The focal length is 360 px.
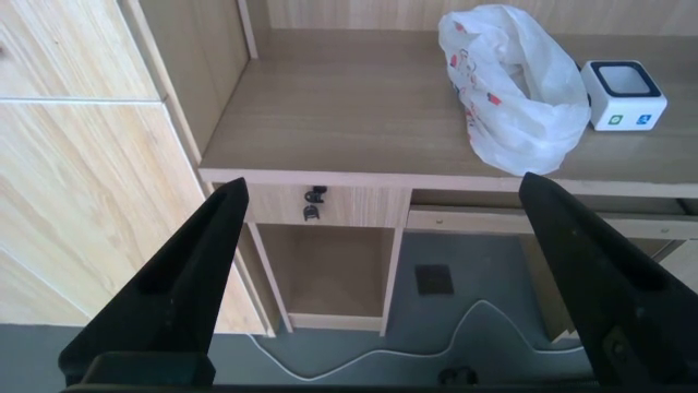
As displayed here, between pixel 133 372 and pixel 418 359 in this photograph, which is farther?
pixel 418 359

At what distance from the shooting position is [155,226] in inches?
24.26

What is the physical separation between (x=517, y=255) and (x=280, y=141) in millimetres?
955

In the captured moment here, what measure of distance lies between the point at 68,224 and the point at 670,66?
1185 mm

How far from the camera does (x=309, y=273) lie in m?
1.025

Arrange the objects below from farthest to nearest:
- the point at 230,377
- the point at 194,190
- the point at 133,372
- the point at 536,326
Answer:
1. the point at 536,326
2. the point at 230,377
3. the point at 194,190
4. the point at 133,372

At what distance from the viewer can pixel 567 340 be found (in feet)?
3.383

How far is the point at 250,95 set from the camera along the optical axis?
0.632 meters

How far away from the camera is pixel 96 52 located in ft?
1.280

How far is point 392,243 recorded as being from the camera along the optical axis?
2.278 feet

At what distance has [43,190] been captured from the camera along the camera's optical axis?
554 mm

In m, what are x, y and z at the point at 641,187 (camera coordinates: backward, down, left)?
(-0.512, -0.025, -0.425)

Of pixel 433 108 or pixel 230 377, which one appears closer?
pixel 433 108

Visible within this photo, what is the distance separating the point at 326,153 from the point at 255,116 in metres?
0.150

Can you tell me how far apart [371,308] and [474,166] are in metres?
0.572

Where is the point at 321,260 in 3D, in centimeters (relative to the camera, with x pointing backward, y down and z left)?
(-105.1, 16.6, 7.8)

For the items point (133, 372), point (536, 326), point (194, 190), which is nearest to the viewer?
point (133, 372)

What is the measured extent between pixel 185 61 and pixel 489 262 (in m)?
1.045

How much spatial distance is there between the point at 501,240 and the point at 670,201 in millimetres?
634

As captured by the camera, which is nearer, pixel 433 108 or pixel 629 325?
pixel 629 325

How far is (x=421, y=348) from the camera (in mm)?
1012

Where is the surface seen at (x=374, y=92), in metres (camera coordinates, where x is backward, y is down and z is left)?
(-0.642, -0.201, -0.048)

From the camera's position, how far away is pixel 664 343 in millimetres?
69
